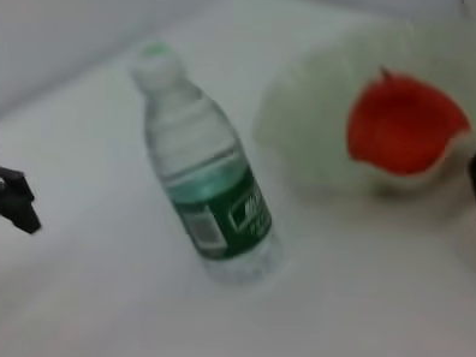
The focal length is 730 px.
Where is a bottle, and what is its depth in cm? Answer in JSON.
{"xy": [200, 162], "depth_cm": 45.9}
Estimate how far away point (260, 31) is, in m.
0.91
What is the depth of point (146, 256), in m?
0.58
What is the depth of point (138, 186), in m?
0.68
